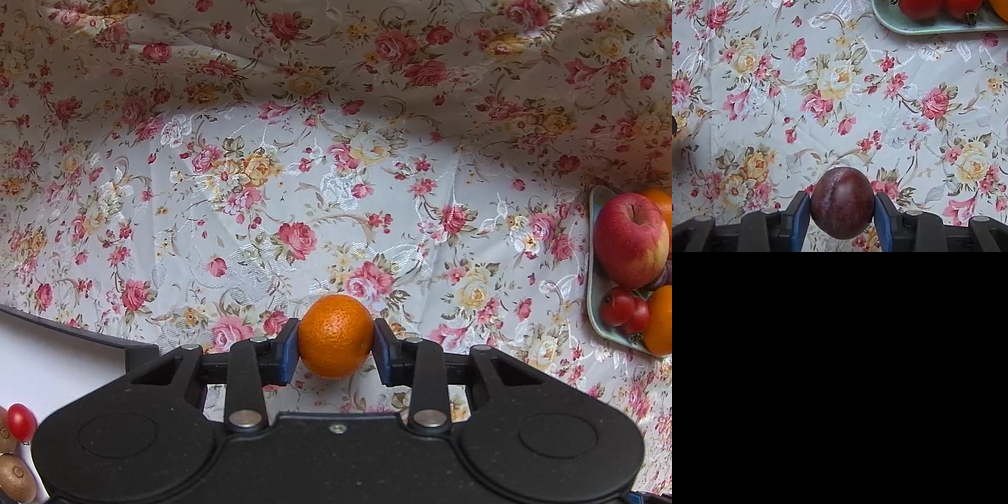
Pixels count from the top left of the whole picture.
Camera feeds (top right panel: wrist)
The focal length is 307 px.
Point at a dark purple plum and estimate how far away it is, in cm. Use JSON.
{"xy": [842, 207], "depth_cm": 12.1}
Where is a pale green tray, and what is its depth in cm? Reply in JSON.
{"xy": [884, 17], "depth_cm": 21.5}
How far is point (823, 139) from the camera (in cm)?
22.4
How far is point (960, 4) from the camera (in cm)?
19.5
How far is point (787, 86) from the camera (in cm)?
22.9
